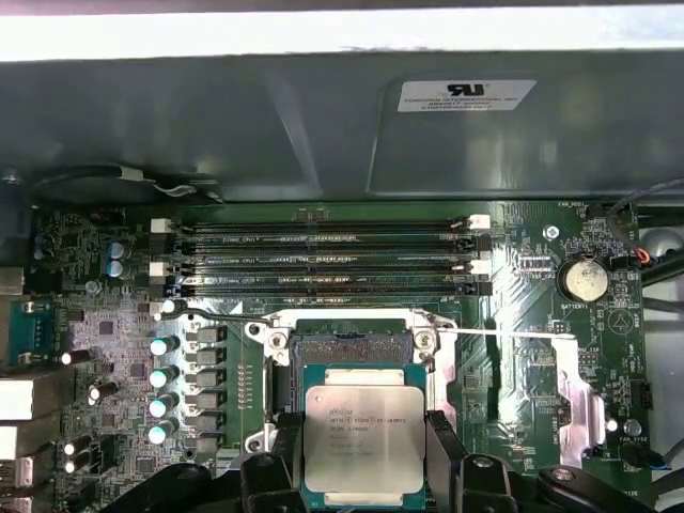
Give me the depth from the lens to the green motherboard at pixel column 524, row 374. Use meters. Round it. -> 0.20 m
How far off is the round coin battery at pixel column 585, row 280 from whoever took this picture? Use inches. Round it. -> 8 in
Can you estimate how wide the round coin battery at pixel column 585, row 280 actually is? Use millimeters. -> 24 mm
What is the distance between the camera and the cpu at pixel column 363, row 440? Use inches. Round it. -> 6 in
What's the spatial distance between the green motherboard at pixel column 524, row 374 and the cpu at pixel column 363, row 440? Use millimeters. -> 98 mm
